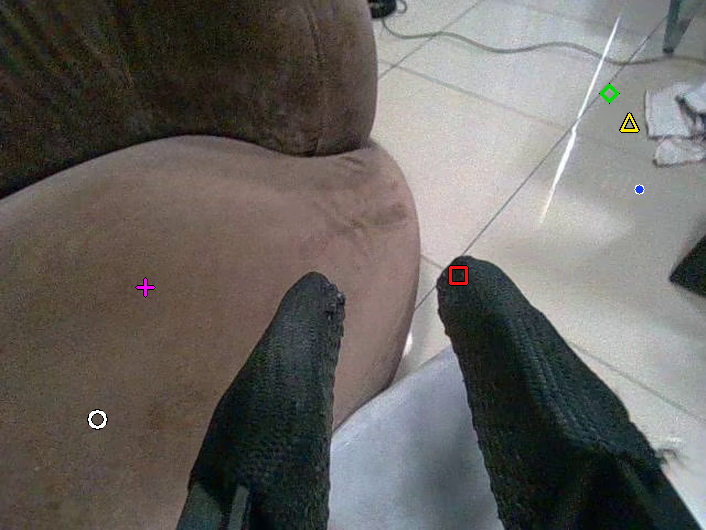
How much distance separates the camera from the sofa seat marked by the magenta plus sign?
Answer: roughly 17.4 in
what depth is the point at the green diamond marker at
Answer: roughly 47.4 in
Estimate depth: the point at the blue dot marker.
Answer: roughly 39.5 in
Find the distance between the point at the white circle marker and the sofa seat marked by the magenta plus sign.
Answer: roughly 5.0 in
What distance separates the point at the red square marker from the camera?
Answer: roughly 3.9 in
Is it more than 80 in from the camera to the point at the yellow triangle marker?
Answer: no
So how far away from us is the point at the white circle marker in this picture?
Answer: roughly 14.6 in
